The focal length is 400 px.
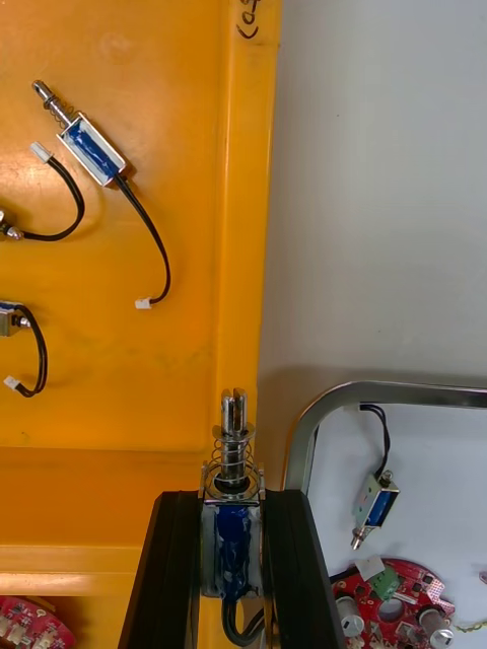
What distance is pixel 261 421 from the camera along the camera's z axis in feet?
0.772

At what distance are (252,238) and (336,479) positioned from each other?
175mm

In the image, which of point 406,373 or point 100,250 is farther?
point 406,373

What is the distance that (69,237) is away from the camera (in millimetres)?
203

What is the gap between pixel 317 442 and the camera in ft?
0.780

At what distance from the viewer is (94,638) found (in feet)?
0.908

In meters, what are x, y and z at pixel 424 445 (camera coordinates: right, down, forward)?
(0.116, 0.080, 0.242)

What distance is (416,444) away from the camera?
24.1 cm

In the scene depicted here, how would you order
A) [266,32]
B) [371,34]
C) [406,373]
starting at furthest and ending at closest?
[406,373] → [371,34] → [266,32]

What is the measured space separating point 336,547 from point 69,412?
0.628 ft

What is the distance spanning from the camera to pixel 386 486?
0.235m

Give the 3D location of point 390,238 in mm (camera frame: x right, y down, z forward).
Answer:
(82, -40, 210)

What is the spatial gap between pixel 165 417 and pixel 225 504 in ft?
0.467

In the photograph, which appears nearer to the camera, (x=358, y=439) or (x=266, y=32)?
(x=266, y=32)

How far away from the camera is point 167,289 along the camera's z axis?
0.204 meters

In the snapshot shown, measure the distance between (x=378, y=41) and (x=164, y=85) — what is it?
0.103m

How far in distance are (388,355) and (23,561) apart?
20.8 centimetres

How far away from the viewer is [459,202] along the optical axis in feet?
0.676

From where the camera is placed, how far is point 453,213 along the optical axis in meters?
0.207

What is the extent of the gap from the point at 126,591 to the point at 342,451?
13.7 cm

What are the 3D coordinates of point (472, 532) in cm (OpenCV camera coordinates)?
(15.8, 14.4, 26.0)

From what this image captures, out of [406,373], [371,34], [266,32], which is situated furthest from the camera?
[406,373]
